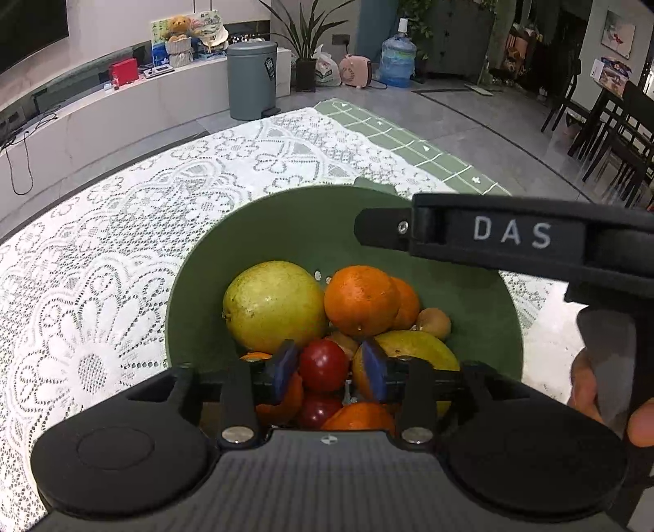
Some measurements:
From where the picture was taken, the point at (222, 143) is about 412 millimeters away.
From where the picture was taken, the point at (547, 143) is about 1854 millimeters away.
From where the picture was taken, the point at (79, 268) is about 246 millimeters away.
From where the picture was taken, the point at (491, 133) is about 1678 millimeters away.
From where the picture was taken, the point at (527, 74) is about 3220 millimeters away.
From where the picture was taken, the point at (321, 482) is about 47 millimeters away.
